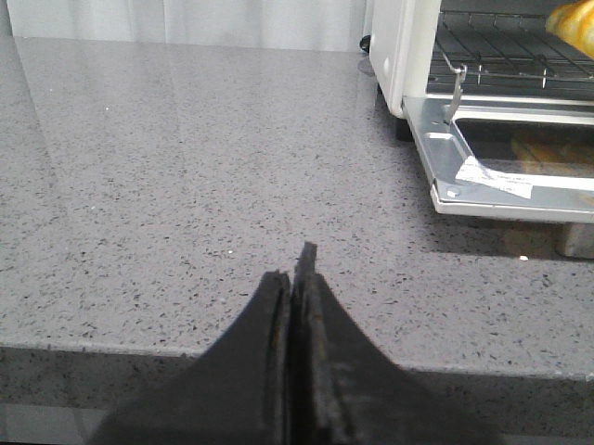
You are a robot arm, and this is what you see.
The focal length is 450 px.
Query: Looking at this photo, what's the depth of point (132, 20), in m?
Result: Somewhere near 0.73 metres.
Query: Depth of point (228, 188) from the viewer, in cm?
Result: I'd estimate 31 centimetres.
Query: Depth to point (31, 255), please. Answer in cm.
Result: Roughly 24 centimetres.
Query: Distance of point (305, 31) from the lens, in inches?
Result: It's about 28 inches away.
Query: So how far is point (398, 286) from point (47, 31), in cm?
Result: approx 75 centimetres
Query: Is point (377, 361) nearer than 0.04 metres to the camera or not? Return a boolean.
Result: False
